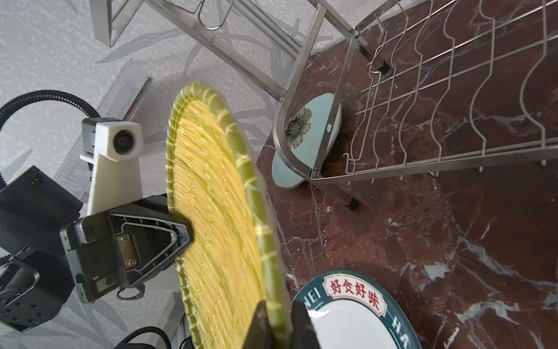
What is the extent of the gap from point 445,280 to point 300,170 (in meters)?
0.175

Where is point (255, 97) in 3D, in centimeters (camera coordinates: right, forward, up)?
(-7.4, 79.9, 22.6)

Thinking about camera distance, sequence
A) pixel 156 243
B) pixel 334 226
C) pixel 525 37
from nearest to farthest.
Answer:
pixel 156 243
pixel 525 37
pixel 334 226

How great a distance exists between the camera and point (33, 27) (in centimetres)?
56.2

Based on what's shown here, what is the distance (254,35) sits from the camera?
76.8cm

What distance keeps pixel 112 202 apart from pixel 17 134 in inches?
22.56

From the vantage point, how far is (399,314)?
0.230 metres

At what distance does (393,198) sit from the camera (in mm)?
315

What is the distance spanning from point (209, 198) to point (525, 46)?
1.111ft

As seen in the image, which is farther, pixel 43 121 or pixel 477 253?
pixel 43 121

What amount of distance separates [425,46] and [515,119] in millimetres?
187

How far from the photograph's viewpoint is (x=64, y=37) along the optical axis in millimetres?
586

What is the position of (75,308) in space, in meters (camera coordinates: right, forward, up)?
(-0.525, 0.676, -0.323)

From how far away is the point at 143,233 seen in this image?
22.5 cm

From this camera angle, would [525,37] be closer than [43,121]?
Yes

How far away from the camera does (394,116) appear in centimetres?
36.9

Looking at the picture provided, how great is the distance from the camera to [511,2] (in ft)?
0.963

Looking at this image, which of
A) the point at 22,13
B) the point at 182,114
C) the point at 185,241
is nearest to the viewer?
the point at 182,114

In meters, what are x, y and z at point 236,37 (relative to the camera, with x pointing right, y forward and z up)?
(-0.126, 0.747, 0.378)

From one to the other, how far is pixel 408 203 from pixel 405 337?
0.128m

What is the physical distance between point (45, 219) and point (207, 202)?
0.200 m

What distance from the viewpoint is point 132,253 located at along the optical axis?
22.4cm

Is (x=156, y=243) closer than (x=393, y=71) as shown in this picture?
Yes
